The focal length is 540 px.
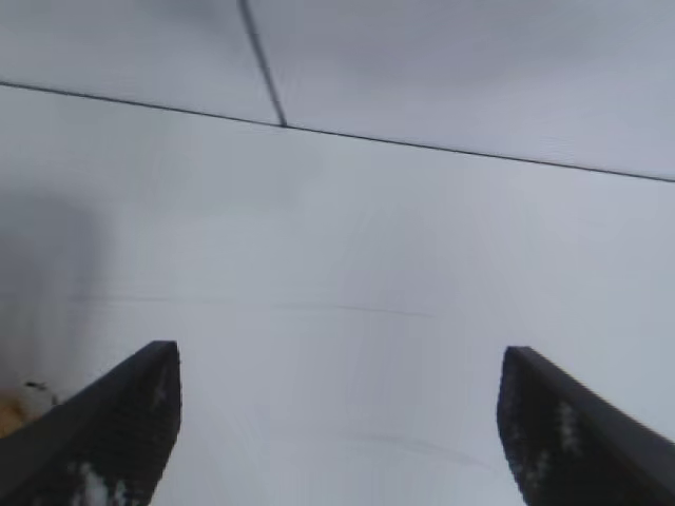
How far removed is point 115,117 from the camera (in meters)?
0.333

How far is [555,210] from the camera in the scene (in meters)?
0.321

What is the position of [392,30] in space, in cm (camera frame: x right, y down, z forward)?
(2.1, -8.7, 22.4)

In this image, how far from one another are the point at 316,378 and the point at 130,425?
21.9 cm

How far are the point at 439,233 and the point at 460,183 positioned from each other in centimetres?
3.3

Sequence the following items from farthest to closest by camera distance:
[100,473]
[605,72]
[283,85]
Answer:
[283,85]
[605,72]
[100,473]

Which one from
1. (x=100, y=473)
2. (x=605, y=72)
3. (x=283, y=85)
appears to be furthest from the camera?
(x=283, y=85)

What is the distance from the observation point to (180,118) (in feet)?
1.091

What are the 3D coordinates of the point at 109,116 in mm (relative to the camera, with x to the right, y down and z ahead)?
(-142, -76, 333)

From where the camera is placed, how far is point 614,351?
0.308m

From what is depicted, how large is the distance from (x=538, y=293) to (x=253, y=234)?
169 millimetres

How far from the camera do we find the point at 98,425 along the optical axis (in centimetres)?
8.3

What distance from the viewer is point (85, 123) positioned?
333mm

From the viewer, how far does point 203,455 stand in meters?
0.302

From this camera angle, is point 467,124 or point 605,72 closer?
point 605,72

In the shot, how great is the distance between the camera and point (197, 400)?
306 millimetres

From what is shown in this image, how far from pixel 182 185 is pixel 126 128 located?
51 millimetres

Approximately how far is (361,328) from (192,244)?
0.111 m

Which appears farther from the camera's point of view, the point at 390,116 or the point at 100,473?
the point at 390,116

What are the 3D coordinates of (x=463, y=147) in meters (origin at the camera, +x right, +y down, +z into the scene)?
(0.075, -0.058, 0.331)

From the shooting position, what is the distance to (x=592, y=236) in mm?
319

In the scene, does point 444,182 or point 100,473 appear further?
point 444,182

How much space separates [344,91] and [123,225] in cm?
15.3
